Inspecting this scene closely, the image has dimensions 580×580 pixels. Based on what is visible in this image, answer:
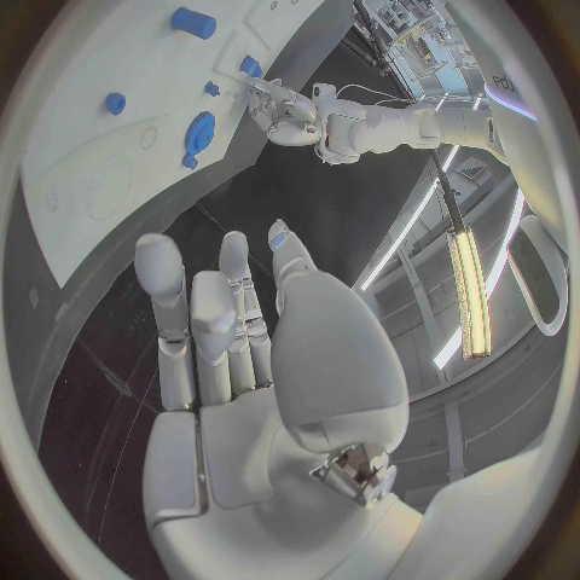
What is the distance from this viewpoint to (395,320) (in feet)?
7.253

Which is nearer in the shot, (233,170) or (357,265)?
(233,170)

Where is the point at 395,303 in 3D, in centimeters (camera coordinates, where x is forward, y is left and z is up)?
(233.3, -185.0, -19.4)

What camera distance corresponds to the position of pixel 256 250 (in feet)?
3.382

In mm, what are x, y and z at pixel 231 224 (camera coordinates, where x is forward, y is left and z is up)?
(934, 323, 319)

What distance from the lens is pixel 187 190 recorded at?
11.91 inches

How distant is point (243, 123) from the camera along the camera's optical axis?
0.332 metres

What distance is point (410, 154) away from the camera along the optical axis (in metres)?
0.809

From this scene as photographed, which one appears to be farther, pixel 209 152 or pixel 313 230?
pixel 313 230

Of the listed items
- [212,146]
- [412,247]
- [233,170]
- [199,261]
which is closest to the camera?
[212,146]

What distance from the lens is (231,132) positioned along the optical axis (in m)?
0.307

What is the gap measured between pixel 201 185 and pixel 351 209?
0.905 metres

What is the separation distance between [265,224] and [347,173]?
56.9cm

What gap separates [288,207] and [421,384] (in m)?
2.239

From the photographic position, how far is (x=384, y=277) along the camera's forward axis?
8.410 ft

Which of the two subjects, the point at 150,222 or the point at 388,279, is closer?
the point at 150,222

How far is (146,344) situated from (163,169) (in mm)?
659

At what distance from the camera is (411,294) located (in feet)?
6.993

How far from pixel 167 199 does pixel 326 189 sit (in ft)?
2.874

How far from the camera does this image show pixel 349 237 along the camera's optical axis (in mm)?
1041

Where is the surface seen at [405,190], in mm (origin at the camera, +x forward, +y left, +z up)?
(924, -896, 587)

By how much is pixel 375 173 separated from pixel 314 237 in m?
0.542

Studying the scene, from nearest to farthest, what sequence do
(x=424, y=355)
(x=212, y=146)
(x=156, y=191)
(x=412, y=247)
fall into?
(x=156, y=191) < (x=212, y=146) < (x=424, y=355) < (x=412, y=247)
